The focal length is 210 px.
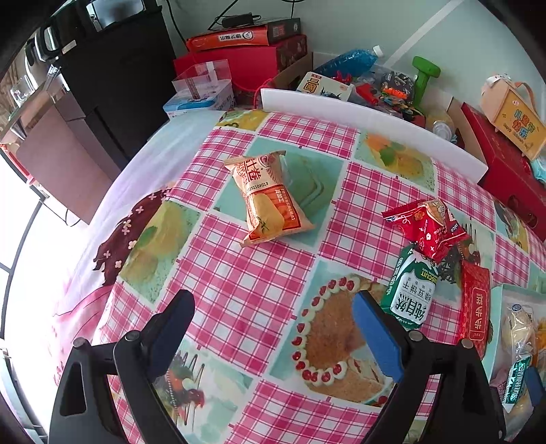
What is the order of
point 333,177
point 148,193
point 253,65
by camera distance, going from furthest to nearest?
point 253,65, point 148,193, point 333,177

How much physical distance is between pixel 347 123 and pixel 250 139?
0.492ft

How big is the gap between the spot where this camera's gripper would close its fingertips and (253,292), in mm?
59

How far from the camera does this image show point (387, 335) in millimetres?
69

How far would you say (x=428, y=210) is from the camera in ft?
0.487

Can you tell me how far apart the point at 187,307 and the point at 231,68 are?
496mm

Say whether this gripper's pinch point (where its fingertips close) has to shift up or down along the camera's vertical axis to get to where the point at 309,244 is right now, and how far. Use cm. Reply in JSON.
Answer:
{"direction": "up", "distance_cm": 2.6}

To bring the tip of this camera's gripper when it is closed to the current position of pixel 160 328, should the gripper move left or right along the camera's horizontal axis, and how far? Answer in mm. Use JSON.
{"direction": "left", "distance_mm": 46}

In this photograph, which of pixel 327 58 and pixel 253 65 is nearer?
pixel 253 65

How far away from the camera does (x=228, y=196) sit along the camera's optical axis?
22.8 cm

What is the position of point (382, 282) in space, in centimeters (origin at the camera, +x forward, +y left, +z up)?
(17.7, -10.5, -4.5)

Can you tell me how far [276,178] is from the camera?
18.8cm

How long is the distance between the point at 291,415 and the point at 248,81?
567 millimetres

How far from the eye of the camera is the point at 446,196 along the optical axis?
197 millimetres

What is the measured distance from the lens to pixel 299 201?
219 millimetres

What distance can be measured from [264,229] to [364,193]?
120 millimetres

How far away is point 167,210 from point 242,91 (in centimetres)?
36.5

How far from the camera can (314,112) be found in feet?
0.934

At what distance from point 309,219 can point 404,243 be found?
106 millimetres

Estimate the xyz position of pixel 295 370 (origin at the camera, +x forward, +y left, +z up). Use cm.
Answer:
(15.0, -2.0, -11.5)

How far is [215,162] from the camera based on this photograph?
24.6 centimetres

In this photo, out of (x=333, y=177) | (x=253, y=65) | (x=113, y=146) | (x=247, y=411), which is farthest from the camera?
(x=113, y=146)

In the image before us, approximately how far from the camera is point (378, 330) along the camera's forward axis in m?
0.076

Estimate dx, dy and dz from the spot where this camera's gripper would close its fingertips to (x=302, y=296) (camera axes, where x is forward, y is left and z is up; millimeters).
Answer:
(48, -27, -20)

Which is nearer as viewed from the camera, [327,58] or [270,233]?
[270,233]

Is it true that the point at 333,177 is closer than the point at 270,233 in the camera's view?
No

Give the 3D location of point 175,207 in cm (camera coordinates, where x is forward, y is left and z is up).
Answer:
(23.0, 11.5, 3.2)
